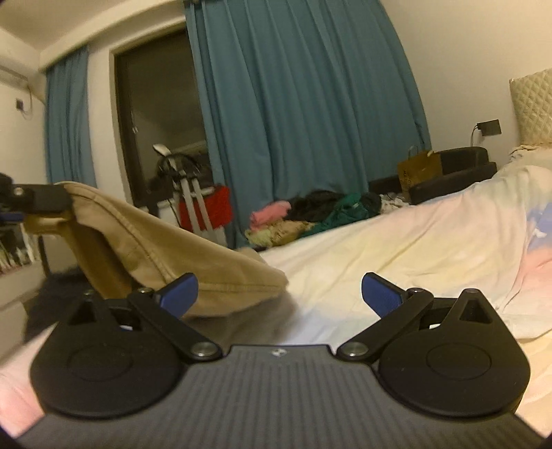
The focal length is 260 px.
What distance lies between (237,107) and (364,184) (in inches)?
39.67

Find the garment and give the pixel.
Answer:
(166, 249)

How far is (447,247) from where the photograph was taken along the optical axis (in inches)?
16.24

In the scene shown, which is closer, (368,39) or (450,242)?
(450,242)

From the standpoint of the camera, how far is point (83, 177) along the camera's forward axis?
1.564m

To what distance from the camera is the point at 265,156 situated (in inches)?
63.44

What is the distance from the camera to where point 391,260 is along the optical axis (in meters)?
0.442

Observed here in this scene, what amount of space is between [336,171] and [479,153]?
990 mm

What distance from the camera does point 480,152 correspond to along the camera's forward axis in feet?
3.881

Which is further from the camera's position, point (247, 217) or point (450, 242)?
point (247, 217)

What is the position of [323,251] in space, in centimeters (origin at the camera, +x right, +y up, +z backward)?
(9.0, -7.3, -52.7)

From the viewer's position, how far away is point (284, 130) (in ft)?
5.304

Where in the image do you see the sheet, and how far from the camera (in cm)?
[397, 242], 49.6 cm

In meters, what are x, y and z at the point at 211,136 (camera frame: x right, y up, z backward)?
(-0.444, 0.513, -1.543)

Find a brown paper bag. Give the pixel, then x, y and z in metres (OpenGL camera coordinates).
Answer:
(419, 171), at (0.885, 0.289, -1.436)

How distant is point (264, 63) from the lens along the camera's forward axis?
1517mm

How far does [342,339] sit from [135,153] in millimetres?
2007

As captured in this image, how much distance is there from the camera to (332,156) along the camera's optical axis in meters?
1.681

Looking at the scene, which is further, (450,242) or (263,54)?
(263,54)

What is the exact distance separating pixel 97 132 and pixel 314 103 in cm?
169.9
